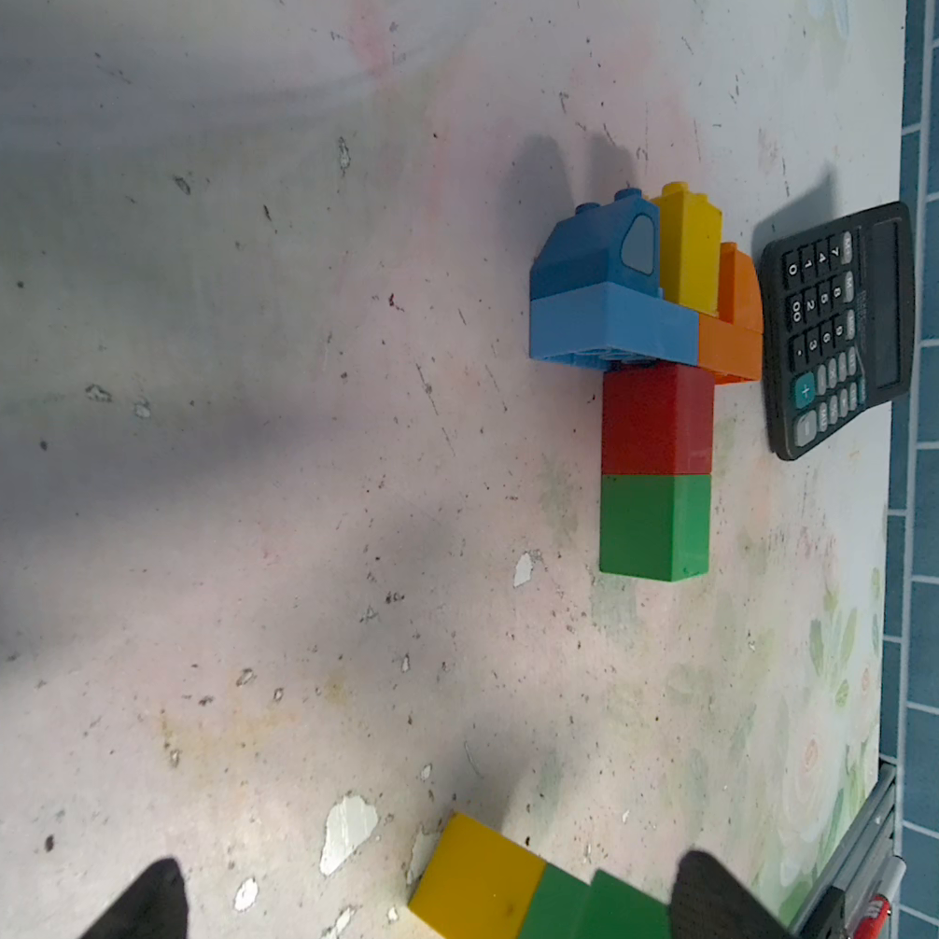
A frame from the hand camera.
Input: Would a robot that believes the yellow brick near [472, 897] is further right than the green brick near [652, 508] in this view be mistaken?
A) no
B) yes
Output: B
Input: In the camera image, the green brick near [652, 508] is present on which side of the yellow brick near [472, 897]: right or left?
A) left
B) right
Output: B
